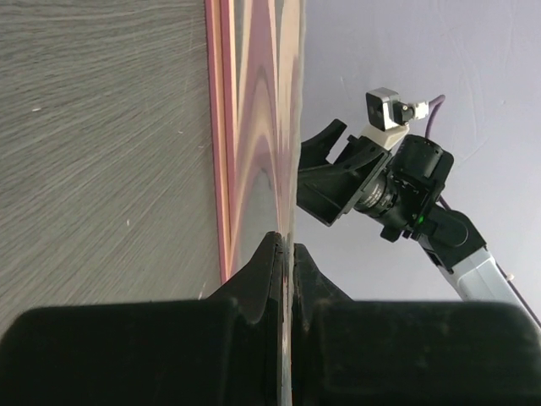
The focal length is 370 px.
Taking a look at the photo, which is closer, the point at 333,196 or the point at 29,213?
the point at 29,213

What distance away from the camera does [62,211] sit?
0.17 m

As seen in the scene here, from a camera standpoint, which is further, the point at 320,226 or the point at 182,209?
the point at 320,226

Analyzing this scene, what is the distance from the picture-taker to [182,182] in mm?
309

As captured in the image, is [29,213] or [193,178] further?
[193,178]

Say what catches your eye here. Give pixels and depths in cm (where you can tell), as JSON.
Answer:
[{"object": "sheet", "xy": [289, 127]}, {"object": "frame rail", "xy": [217, 127], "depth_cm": 36.9}]

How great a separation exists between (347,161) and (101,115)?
0.817 feet

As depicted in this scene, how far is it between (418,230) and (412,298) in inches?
14.57

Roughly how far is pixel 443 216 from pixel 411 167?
0.248 feet

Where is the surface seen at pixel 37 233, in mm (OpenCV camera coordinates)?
(-99, 13, 162)

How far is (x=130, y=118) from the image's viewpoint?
22.5cm

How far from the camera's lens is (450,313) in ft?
0.11

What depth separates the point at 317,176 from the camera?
0.38m

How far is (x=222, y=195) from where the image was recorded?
40.0cm

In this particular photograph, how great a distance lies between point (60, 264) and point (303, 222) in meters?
0.56

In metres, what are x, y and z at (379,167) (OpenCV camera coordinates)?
(0.113, -0.037, 0.370)

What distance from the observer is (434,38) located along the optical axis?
521 mm

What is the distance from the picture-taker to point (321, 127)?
609mm
